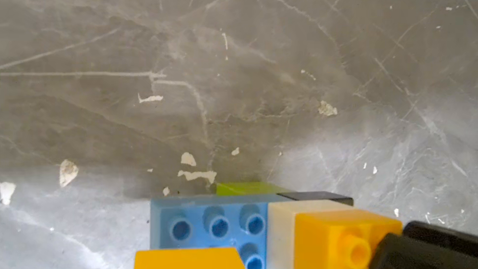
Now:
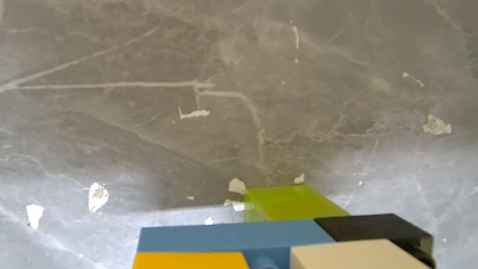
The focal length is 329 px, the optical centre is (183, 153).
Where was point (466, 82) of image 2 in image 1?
[342, 78]
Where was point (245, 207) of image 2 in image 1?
[195, 176]
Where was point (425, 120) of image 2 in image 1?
[319, 104]
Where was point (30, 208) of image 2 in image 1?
[3, 185]
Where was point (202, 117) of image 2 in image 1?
[157, 101]
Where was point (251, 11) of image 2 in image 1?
[191, 20]
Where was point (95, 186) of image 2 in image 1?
[65, 162]
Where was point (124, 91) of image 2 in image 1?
[91, 79]
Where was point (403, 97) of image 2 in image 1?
[303, 88]
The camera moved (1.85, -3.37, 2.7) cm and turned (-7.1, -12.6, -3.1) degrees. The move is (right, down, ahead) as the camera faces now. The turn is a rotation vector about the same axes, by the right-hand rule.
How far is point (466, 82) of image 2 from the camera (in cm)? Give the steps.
Match in image 1: (342, 78)
Lens distortion: small
Corrected for the turn = (342, 78) rotated by (7.1, 12.6, 3.1) degrees = (459, 31)
Disparity in y = 31 - 82 = -51 px
Pixels from centre = 31 - 153 = -122 px
Depth = (focal length * move down - pixels from centre * move ahead) / disparity = (329 * (-3.37) - (-122) * 2.7) / (-51) = (-1108.73 - (-329.4)) / (-51) = -779.33 / (-51) = 15.3 cm
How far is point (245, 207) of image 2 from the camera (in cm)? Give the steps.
Match in image 1: (195, 176)
Lens distortion: small
Corrected for the turn = (195, 176) rotated by (7.1, 12.6, 3.1) degrees = (269, 138)
Disparity in y = 138 - 207 = -69 px
Pixels from centre = 138 - 153 = -15 px
Depth = (focal length * move down - pixels from centre * move ahead) / disparity = (329 * (-3.37) - (-15) * 2.7) / (-69) = (-1108.73 - (-40.5)) / (-69) = -1068.23 / (-69) = 15.5 cm
